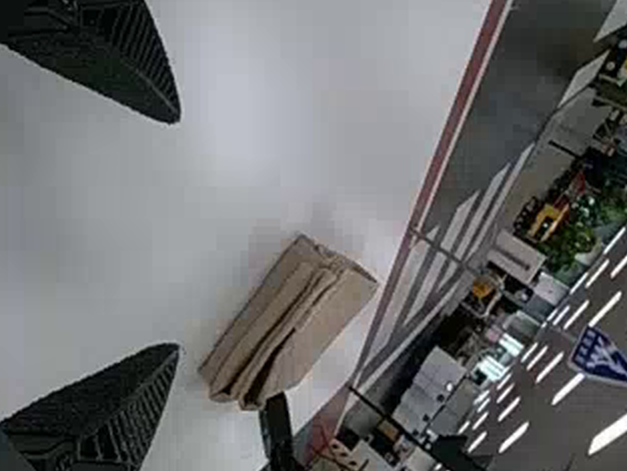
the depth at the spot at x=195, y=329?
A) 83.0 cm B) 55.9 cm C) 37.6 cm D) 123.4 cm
C
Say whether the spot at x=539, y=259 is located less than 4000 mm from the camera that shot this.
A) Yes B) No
B
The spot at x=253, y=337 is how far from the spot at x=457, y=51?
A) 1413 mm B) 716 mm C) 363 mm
C
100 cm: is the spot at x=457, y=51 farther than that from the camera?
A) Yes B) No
B
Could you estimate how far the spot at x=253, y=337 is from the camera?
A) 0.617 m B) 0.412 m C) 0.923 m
B
